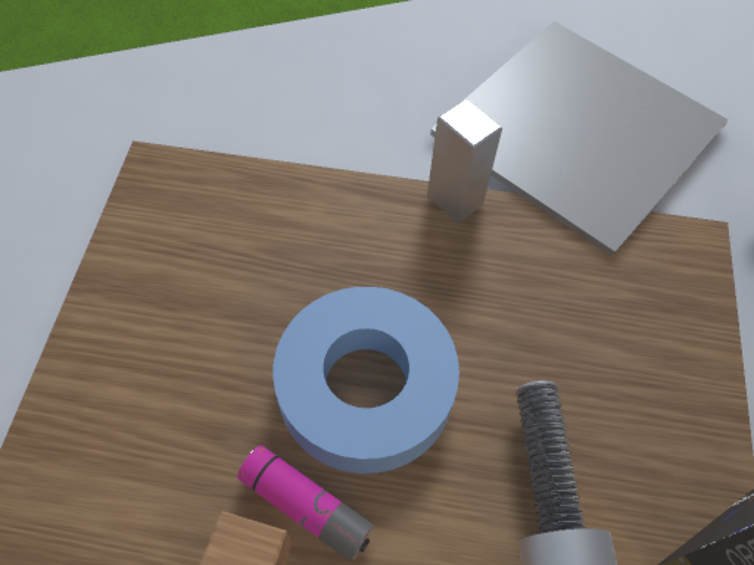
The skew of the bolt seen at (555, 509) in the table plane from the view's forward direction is 6 deg.
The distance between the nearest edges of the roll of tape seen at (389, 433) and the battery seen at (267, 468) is 0.9 cm.
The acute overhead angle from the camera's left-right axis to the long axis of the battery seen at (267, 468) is 34 deg.
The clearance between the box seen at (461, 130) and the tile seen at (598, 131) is 1.4 cm.
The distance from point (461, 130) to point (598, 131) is 9.9 cm.
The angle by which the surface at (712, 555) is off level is 90 deg.
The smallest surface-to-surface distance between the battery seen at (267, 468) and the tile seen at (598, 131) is 15.6 cm.
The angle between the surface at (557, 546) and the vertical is 65 deg.
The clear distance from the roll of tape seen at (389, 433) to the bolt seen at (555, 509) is 2.2 cm.
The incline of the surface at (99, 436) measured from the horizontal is 0 deg.
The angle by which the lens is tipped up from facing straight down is 30 deg.
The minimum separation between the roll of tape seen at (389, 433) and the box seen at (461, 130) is 5.3 cm.
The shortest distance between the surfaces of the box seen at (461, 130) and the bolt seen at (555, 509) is 8.6 cm.
